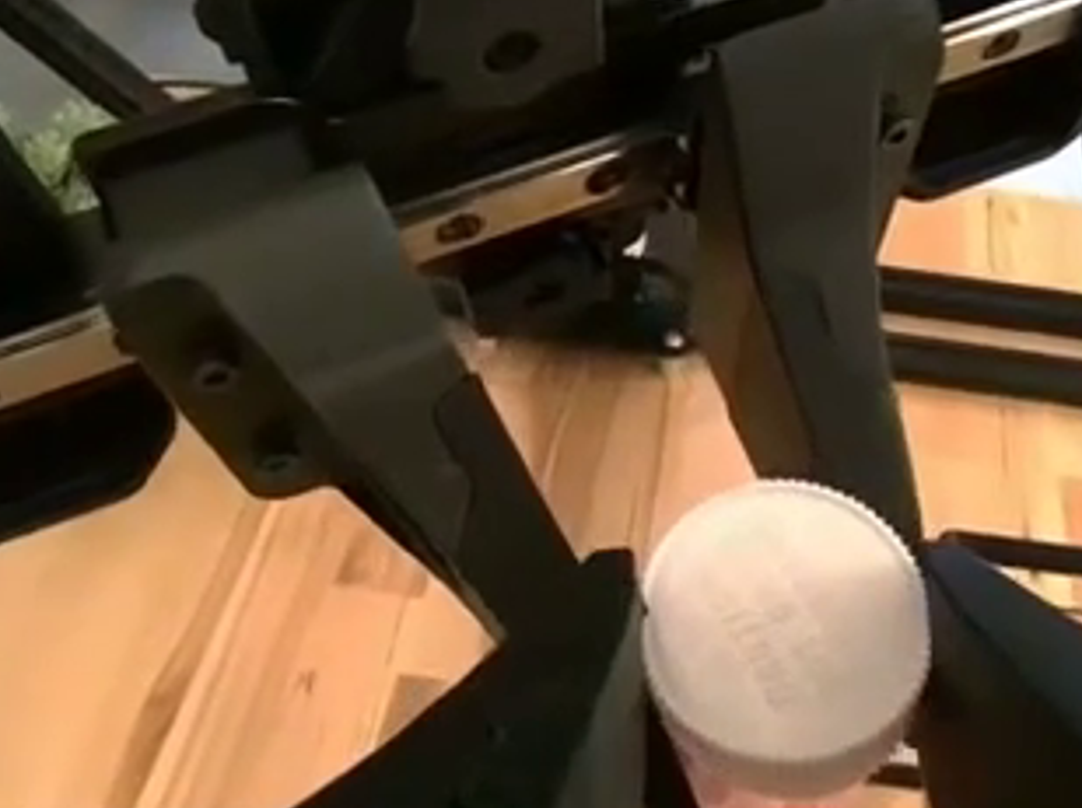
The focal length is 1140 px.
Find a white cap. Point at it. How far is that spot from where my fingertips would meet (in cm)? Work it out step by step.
Where the fingertips would meet: pixel (784, 592), depth: about 10.9 cm
White cap: pixel (786, 627), depth: about 9.7 cm
Ahead = object depth - fingertip depth = 9.7 - 10.9 = -1.2 cm
Right of the fingertips: about -0.1 cm
Down from the fingertips: about 0.1 cm
Total distance = sqrt(ahead^2 + right^2 + down^2) = sqrt((-1.2)^2 + (-0.1)^2 + 0.1^2) = 1.2 cm
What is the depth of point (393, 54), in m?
0.129
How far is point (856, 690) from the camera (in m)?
0.094
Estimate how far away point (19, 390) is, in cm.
13.1
